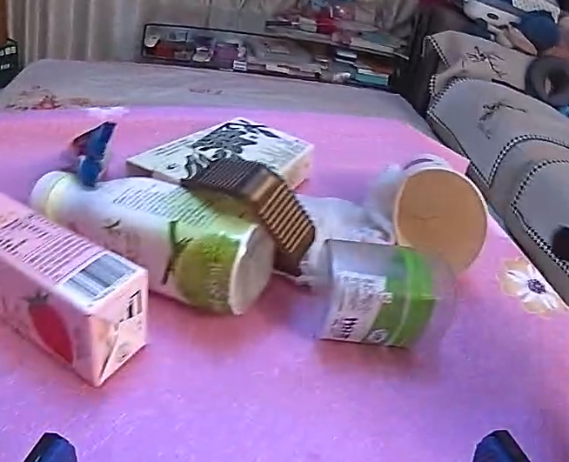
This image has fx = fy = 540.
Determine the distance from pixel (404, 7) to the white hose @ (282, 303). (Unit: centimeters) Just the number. No white hose in view.
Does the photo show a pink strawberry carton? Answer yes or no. Yes.
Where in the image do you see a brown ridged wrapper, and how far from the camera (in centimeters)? (264, 206), 27.0 cm
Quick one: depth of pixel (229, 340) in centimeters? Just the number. 27.9
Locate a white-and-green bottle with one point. (169, 241)
